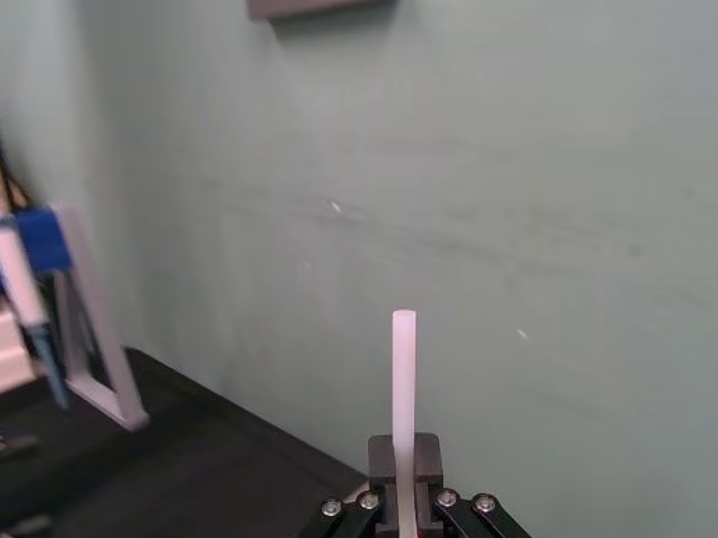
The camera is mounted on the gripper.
sensor-to-spot at <445, 87> distance (centimetres)	68.9
Distance (the spot at <621, 109>, the spot at <445, 87>) (centimetres)	21.8
the spot at <510, 361> distance to camera (centimetres)	74.9
sensor-to-spot at <124, 160> distance (centimetres)	129.9
the spot at <621, 109> depth (from camera) (centimetres)	56.2
Distance (the spot at <6, 328>, the spot at <375, 74>) (centimetres)	140.2
the spot at <517, 4> distance from lens (centimetres)	59.9
